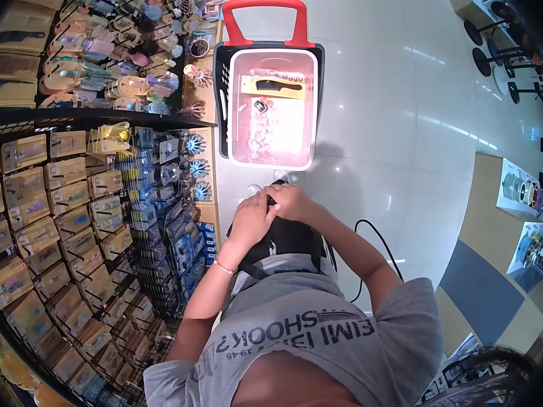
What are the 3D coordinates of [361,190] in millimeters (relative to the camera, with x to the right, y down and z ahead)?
(561, -79, 1209)

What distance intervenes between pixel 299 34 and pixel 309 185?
0.948 metres

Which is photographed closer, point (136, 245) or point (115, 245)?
point (115, 245)

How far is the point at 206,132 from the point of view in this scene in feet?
3.974

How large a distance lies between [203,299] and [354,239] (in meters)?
0.317

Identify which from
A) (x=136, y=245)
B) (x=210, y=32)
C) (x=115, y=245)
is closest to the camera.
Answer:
(x=115, y=245)

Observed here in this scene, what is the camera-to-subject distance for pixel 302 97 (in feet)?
2.652

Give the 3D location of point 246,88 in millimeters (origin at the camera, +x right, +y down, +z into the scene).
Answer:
(-91, -444, 713)

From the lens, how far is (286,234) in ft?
1.858

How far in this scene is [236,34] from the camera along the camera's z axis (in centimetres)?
49.3

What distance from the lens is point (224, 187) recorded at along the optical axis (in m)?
1.374

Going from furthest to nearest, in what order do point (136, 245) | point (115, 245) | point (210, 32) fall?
1. point (210, 32)
2. point (136, 245)
3. point (115, 245)

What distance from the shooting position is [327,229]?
0.388 meters

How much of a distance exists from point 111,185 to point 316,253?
70.6 centimetres

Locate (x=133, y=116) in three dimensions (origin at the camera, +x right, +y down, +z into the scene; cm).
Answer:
(-50.2, -32.4, 59.1)

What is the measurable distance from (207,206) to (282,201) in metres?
1.018

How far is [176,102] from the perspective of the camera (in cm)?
113.1

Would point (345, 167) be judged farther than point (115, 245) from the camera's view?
Yes

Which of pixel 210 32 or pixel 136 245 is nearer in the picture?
pixel 136 245

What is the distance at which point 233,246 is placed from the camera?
387 millimetres

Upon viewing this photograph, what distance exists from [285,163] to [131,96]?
700 millimetres

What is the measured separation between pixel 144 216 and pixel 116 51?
2.260 ft

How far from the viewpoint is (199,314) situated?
0.357 m
